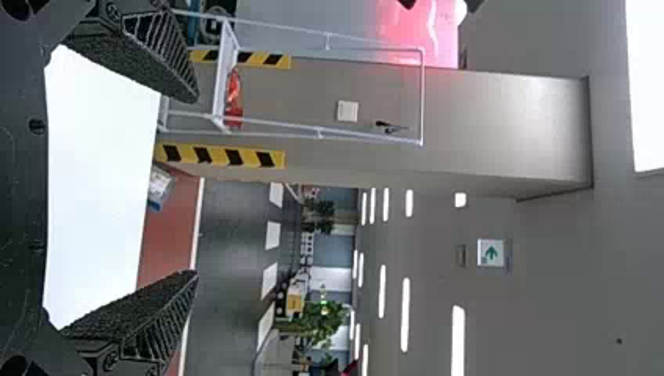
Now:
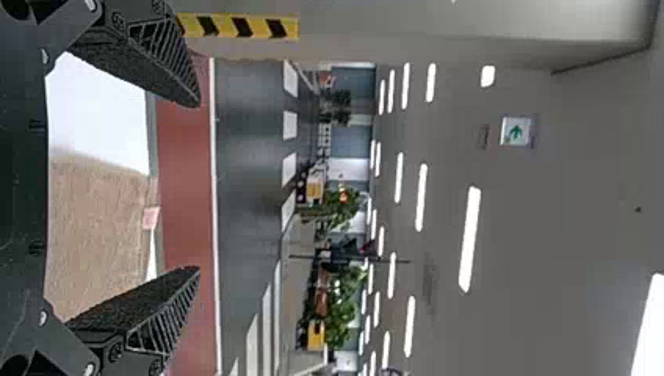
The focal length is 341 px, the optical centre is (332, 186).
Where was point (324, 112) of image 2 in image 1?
[308, 220]
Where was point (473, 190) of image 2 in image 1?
[457, 309]
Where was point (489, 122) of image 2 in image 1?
[465, 243]
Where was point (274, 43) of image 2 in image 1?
[263, 170]
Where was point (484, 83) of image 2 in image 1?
[458, 204]
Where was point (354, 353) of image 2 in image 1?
out of view
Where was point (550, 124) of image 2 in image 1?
[522, 248]
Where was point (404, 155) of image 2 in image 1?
[387, 268]
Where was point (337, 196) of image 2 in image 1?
[318, 309]
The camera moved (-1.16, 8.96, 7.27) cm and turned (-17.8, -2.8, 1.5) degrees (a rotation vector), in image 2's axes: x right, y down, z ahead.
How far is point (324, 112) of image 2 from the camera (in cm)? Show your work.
Match in image 1: (308, 220)
Lens distortion: small
Without the rotation = (308, 220) rotated by (17.8, 2.8, -1.5) degrees = (324, 113)
Shift in y = 113 − 112 = 1 px, too small to triangulate
Estimated depth ≈ 1489.6 cm
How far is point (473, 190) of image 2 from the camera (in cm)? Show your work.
Match in image 1: (457, 309)
Lens distortion: small
Without the rotation = (457, 309) rotated by (17.8, 2.8, -1.5) degrees = (470, 196)
Shift in y = 196 − 190 = 6 px, too small to triangulate
Estimated depth ≈ 397.6 cm
